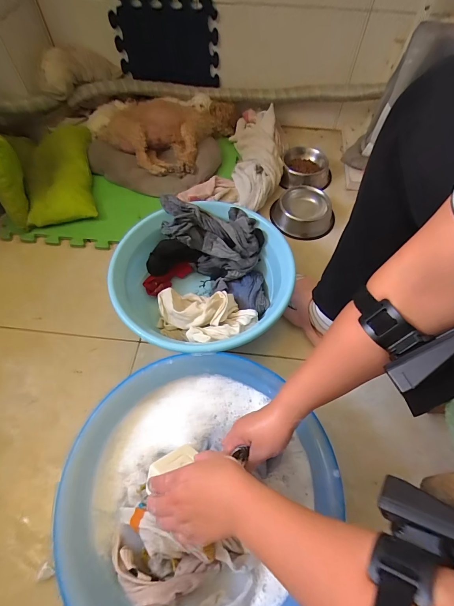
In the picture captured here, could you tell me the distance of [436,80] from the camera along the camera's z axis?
0.338 meters

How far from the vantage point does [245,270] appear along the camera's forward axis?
0.647 meters

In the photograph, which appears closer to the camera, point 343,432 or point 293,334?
point 343,432

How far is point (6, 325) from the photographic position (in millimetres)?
652

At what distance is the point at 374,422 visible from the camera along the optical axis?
542mm

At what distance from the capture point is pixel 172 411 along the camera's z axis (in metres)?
0.476

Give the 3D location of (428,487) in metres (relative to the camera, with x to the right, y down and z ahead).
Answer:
(0.325, 0.298, 0.485)

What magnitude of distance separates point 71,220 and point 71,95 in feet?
1.373

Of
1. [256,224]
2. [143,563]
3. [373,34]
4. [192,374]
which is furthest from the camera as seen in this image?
[373,34]

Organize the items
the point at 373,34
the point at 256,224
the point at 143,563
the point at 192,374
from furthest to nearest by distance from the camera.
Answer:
the point at 373,34
the point at 256,224
the point at 192,374
the point at 143,563

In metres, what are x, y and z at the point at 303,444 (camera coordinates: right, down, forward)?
(0.116, 0.214, 0.457)

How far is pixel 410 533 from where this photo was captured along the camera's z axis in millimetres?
213

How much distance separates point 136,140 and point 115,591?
3.123ft

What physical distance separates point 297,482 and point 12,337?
0.620 m

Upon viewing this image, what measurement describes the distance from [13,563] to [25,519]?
0.054 metres

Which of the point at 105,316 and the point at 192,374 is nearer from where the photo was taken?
the point at 192,374

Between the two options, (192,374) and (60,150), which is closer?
(192,374)

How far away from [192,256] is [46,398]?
0.403m

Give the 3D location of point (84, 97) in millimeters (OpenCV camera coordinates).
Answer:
(-439, -632, 927)

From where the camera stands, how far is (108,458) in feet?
1.467

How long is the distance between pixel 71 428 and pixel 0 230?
58.9 centimetres

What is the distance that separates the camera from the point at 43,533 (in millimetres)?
471

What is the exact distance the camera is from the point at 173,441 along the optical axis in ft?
1.499
